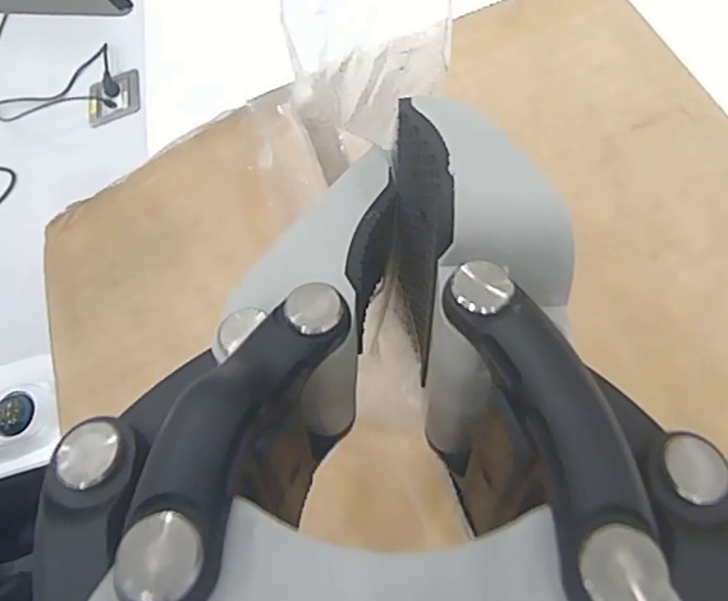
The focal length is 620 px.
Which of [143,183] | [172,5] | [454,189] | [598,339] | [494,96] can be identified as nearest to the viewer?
[454,189]

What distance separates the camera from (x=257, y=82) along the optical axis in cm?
44.0

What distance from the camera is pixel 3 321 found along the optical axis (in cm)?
120.6

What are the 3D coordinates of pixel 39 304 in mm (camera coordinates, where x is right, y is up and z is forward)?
(-599, -7, 1189)

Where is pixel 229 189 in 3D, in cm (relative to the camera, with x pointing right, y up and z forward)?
(-4.8, 3.8, 21.5)

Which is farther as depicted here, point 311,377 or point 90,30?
point 90,30

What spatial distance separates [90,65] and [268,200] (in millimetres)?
1345

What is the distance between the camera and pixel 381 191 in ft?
0.36

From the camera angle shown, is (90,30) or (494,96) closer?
(494,96)

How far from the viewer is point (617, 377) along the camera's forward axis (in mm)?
166

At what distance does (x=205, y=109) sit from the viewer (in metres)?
0.45

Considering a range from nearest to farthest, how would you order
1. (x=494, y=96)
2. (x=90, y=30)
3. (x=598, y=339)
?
(x=598, y=339)
(x=494, y=96)
(x=90, y=30)

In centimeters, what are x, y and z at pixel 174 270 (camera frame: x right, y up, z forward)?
(-6.5, 1.0, 21.7)

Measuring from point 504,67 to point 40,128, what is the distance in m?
1.37

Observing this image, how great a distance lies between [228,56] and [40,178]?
995mm

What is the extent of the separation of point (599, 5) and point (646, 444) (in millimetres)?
174

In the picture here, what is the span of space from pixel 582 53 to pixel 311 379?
0.528 feet

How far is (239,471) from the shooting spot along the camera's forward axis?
0.08m

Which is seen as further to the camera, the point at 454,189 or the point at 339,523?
the point at 339,523

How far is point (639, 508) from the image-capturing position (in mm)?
69

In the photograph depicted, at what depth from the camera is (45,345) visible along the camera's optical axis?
3.793ft

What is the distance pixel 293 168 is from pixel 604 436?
15.5 centimetres

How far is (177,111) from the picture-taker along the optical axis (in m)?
0.45
